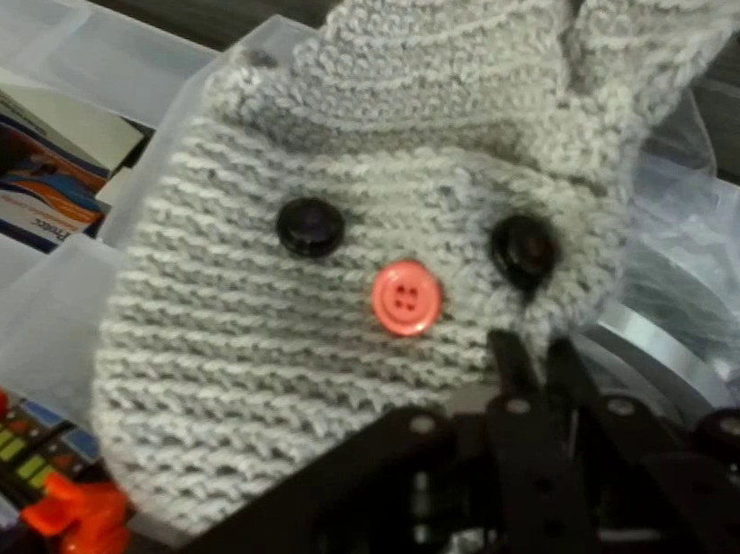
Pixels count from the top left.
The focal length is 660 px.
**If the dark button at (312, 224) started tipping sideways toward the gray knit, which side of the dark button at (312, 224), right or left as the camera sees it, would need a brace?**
right

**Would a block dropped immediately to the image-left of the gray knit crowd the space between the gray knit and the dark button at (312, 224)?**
yes

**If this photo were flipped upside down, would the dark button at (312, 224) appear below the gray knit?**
no

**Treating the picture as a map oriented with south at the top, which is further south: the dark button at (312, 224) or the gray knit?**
the gray knit

